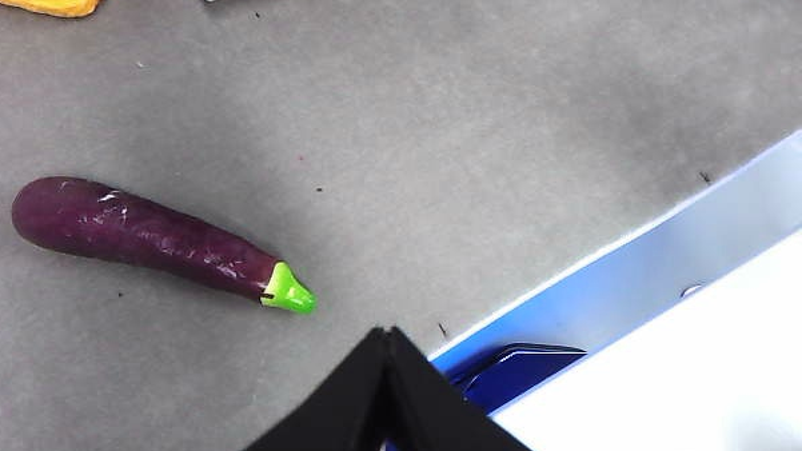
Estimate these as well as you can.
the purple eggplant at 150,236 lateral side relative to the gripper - Left
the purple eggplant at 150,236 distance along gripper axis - 19.0 centimetres
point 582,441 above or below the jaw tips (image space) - Below
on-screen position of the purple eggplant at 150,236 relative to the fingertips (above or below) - Above
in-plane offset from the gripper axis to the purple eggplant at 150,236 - Left by 12.3 centimetres, down by 4.6 centimetres
